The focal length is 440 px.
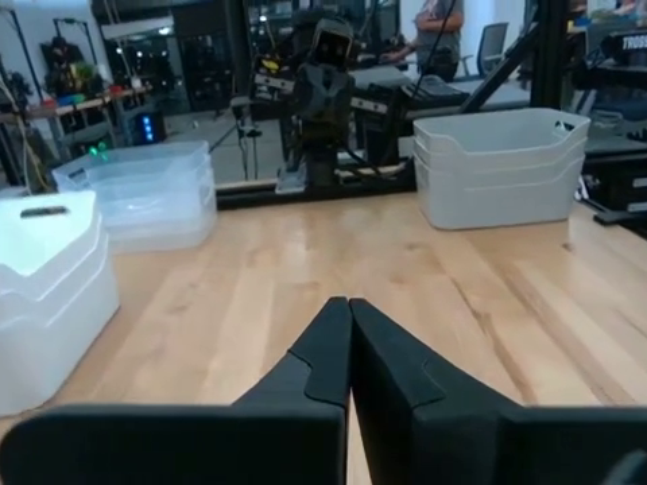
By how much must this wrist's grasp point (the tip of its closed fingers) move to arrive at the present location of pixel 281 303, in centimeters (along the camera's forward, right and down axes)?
(33.8, -5.0, 4.3)

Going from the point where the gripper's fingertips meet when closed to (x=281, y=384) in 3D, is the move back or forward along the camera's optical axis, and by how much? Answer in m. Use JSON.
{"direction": "back", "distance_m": 0.045}

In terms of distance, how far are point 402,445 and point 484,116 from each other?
672mm

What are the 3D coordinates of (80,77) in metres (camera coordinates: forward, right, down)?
(4.068, -2.332, -1.581)

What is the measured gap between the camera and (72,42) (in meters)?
4.126

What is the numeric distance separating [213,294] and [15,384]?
0.670 feet

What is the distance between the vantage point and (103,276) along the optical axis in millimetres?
437

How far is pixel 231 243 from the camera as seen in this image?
0.615m

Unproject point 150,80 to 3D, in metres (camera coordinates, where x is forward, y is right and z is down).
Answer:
(4.283, -1.732, -1.620)

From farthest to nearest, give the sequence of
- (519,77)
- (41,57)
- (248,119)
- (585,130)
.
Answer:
(41,57) → (248,119) → (519,77) → (585,130)

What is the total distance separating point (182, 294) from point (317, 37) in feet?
1.176

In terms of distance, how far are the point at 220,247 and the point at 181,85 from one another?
13.934ft

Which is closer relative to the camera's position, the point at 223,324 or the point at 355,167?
the point at 223,324

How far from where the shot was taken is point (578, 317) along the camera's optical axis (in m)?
0.379

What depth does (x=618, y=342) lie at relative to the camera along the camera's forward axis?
1.131 ft

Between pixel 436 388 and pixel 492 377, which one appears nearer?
pixel 436 388

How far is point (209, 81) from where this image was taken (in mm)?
4327

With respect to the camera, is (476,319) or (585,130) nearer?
(476,319)

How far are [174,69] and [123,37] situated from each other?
550 millimetres

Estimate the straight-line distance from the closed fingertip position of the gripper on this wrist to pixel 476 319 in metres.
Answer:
0.313

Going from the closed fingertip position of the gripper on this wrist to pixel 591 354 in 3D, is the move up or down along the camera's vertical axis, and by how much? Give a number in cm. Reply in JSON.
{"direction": "down", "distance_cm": 6.5}

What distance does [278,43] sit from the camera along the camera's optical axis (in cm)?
59.7

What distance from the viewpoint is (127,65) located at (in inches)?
166.15

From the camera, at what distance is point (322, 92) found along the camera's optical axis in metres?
0.525

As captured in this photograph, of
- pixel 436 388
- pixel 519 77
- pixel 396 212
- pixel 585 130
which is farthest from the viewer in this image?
pixel 519 77

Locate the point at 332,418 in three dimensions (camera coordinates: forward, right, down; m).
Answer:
(0.035, 0.001, 0.014)

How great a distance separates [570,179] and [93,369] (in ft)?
1.870
